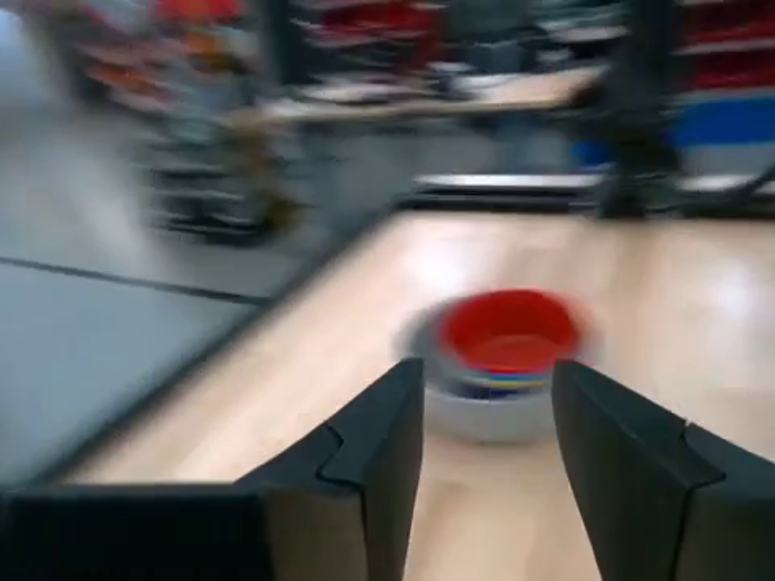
Operator: Operator question: is the red bowl near column 507, row 330 on the right of the gripper? Yes or no?
Robot: Yes
Operator: How much reach is still needed along the approach axis to get level with the red bowl near column 507, row 330? Tell me briefly.
Robot: Roughly 33.4 cm ahead of the tips.
